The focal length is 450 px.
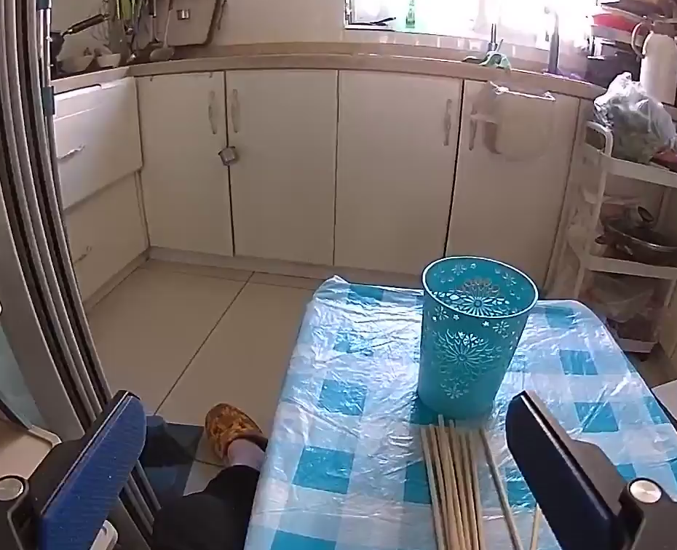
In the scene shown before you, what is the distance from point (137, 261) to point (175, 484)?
3.501 feet

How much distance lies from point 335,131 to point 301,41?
65.0 centimetres

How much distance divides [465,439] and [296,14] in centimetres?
174.6

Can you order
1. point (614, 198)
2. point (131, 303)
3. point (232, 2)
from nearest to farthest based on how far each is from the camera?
point (614, 198)
point (131, 303)
point (232, 2)

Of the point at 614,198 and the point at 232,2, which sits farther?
the point at 232,2

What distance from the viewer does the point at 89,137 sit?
3.796 feet

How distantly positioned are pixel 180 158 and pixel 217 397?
0.834 m

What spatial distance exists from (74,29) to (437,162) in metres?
1.299

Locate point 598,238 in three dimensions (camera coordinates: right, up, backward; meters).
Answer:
(0.741, 0.100, -1.122)

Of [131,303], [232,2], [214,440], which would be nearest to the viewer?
[214,440]

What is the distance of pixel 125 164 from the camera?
1.382 metres

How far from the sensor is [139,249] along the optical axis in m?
1.600

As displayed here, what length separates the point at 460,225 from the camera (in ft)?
4.590

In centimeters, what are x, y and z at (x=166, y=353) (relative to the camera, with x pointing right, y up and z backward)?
(-50.4, -23.3, -123.7)

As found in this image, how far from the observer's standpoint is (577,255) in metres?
1.175

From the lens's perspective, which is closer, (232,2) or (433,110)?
(433,110)

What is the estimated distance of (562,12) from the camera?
1.470 metres

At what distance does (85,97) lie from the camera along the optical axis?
1091mm

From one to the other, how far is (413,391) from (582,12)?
180.8 cm

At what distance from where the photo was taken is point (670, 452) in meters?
0.410

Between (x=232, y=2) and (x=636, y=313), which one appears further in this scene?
(x=232, y=2)

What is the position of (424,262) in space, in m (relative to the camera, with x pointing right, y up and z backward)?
(0.288, 0.040, -1.493)

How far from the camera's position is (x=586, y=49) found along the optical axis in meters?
1.503
